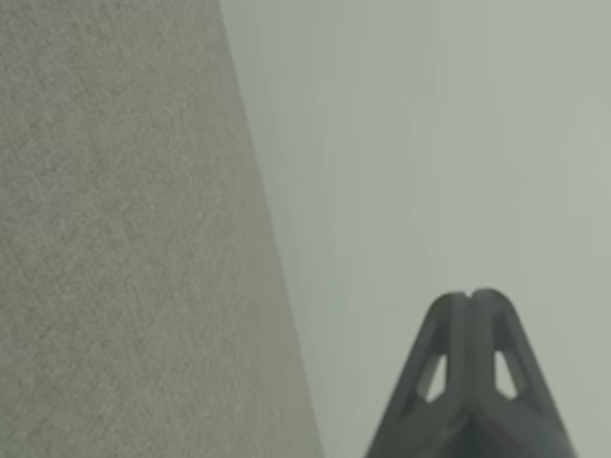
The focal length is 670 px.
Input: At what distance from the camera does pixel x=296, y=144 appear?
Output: The camera is separated from pixel x=296, y=144 by 62.7 cm.
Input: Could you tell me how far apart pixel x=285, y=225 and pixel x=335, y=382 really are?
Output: Between pixel x=285, y=225 and pixel x=335, y=382, the distance is 21.5 cm.
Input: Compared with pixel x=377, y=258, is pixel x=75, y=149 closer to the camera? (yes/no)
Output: yes
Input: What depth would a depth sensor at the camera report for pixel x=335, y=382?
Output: The camera sees pixel x=335, y=382 at a depth of 78.0 cm.
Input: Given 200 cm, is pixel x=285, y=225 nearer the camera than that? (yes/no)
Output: yes
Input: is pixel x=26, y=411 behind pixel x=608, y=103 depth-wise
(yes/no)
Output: no
